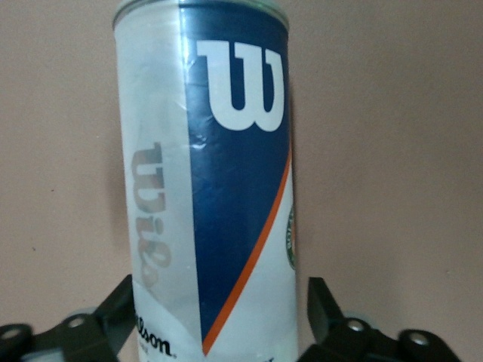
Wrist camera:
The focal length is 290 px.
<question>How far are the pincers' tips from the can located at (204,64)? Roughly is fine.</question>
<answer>12 centimetres.</answer>
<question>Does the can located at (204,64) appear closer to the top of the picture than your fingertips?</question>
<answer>Yes.</answer>
